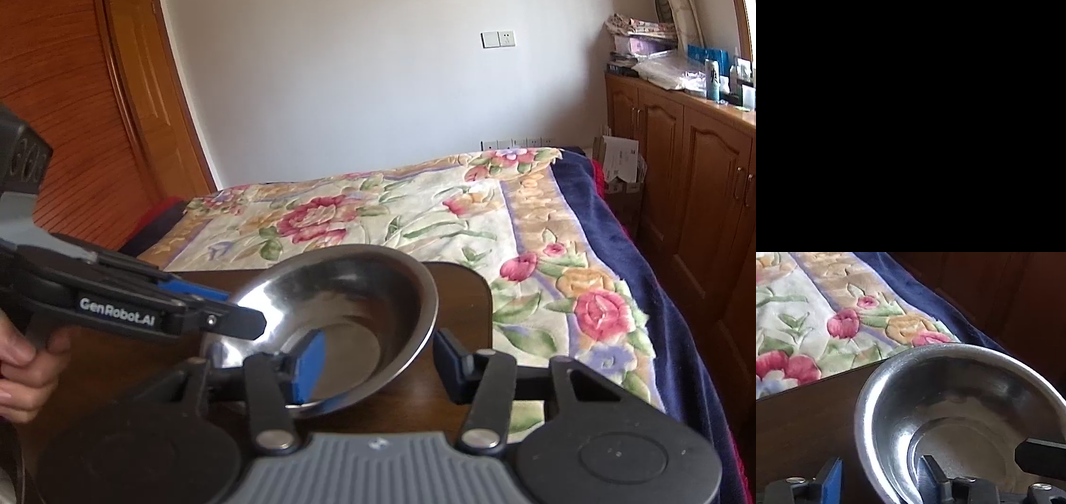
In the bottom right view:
> Distance of the surface at (969, 319) from the lens? (in m)
about 1.482 meters
> distance from camera to the surface at (1056, 303)? (in m)
about 1.104 meters
> how far away is the surface at (795, 384) from the camera in this shot
(in m)
about 0.562 meters
